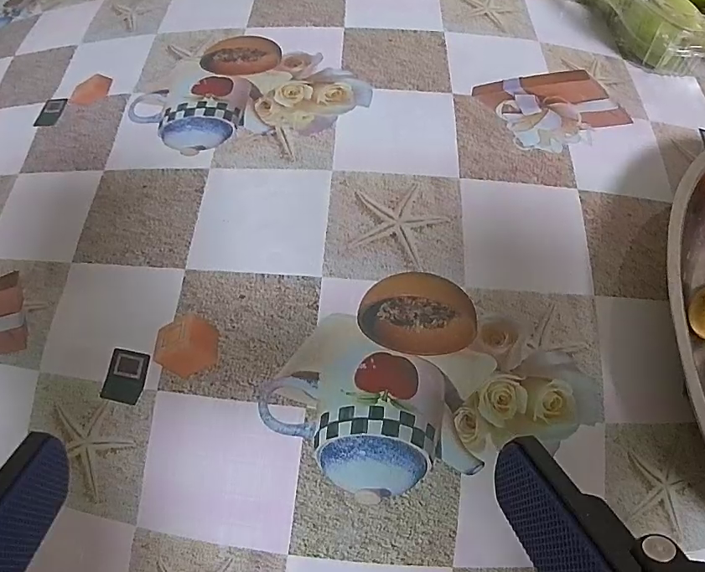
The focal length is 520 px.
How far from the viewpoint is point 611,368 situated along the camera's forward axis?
0.22m

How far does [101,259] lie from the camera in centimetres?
24.3

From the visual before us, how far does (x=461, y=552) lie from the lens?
18.5 cm

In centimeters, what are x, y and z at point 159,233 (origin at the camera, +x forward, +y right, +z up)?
(24.9, -9.8, 2.7)

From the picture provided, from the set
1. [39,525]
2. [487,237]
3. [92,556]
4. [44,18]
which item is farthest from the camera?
[44,18]

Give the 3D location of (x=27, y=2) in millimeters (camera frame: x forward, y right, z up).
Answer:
(359, -295, 272)

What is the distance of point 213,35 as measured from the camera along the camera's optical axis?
1.027 ft

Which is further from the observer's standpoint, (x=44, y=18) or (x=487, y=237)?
(x=44, y=18)

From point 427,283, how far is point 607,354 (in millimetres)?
93

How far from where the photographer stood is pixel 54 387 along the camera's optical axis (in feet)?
0.70

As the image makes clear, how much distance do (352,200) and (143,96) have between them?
0.15 metres

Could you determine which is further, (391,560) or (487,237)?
(487,237)

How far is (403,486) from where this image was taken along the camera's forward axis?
19.8 centimetres

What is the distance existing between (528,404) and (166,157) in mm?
227

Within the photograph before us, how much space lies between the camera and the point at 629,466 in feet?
0.65

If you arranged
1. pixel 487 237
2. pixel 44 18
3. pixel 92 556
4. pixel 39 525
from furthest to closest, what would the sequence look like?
pixel 44 18
pixel 487 237
pixel 92 556
pixel 39 525

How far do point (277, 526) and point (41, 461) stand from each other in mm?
127

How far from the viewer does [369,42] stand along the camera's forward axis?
1.004ft

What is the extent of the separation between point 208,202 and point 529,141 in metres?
0.18

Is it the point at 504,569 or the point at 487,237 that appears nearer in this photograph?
the point at 504,569

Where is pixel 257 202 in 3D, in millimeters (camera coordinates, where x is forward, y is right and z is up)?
(256, -47, 43)

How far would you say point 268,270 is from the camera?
239 millimetres

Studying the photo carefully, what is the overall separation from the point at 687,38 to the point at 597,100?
0.291 feet
